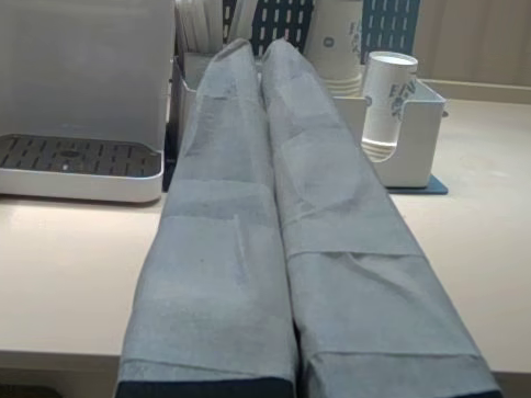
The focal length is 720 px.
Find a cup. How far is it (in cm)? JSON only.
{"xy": [388, 81], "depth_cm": 75.4}
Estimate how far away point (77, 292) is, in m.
0.543
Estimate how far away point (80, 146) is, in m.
0.747
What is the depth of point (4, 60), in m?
0.732
